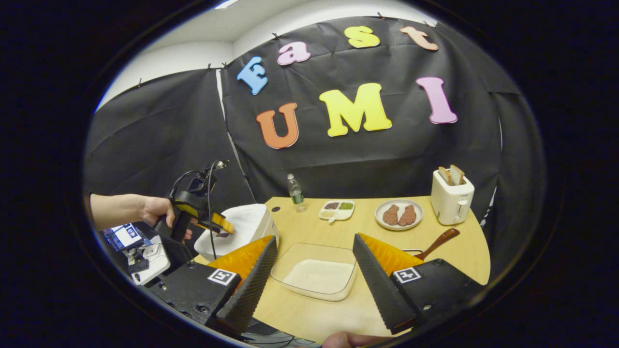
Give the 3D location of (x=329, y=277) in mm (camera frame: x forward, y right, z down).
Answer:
(353, 48, 319)

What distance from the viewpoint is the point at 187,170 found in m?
0.96

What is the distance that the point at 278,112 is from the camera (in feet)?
2.89

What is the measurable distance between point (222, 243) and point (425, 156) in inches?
37.76

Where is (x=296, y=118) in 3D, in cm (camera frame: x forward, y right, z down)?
(87.4, -9.6, -40.9)

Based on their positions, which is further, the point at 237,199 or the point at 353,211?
the point at 237,199

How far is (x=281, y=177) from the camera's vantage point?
3.365ft

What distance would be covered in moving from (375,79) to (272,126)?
0.70m

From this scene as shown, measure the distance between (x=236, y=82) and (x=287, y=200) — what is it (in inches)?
41.71

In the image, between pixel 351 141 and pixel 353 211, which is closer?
pixel 353 211

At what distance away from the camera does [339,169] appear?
874 mm

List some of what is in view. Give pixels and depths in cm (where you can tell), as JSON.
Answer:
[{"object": "wooden spoon", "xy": [438, 243]}, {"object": "booth wall", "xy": [159, 125]}, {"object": "rice tray", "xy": [316, 278], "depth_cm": 35.8}, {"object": "table", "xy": [367, 232]}, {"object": "toaster", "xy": [451, 199]}]

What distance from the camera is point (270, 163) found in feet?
3.32

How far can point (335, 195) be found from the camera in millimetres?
935

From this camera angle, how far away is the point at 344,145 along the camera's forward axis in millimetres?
824

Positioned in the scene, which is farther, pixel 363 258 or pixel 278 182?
pixel 278 182

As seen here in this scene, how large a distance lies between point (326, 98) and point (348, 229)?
77.4 centimetres

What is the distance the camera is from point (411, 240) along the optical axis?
400 mm
